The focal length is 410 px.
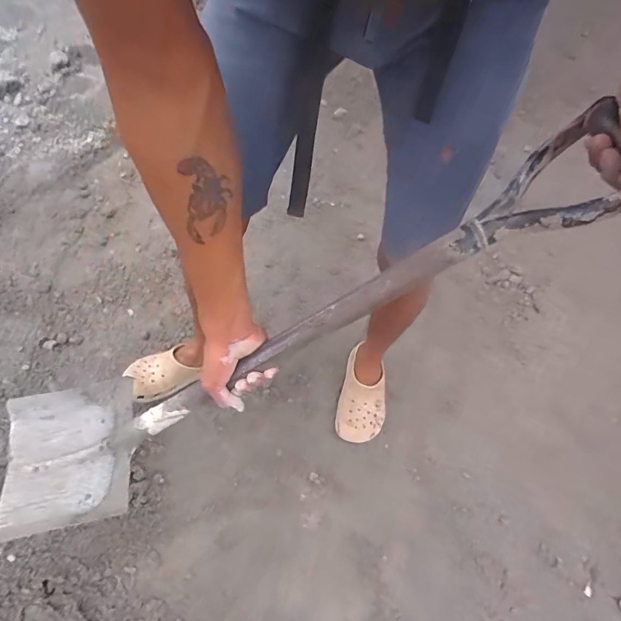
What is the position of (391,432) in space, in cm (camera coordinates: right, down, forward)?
(20.6, 31.8, 101.8)

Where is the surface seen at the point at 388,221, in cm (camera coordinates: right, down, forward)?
(11.2, -12.3, 62.2)

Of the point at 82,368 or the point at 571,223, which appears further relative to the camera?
the point at 82,368

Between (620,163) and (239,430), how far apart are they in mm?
887

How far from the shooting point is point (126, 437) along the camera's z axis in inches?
24.09

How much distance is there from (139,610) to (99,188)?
1340mm

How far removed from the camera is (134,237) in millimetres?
1386

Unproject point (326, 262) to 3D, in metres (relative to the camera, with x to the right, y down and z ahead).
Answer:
(0.046, -0.139, 1.320)

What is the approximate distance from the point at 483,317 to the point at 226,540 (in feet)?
3.16

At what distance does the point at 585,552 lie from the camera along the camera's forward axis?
35.56 inches

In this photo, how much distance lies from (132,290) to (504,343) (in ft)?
3.69

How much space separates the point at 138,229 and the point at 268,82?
103.0 centimetres

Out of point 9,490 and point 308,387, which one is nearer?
point 9,490

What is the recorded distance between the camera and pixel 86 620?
0.73m

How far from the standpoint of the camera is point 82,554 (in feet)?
2.63

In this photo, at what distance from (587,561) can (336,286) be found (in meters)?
0.94

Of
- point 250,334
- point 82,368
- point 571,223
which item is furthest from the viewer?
point 82,368

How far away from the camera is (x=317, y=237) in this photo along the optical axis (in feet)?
4.41

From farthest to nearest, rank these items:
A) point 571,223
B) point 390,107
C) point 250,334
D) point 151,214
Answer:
point 151,214
point 390,107
point 250,334
point 571,223

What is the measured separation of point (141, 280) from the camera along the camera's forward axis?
1266 mm

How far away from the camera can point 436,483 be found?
96.8cm

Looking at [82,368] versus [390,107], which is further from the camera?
[82,368]

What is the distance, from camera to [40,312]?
1188 millimetres
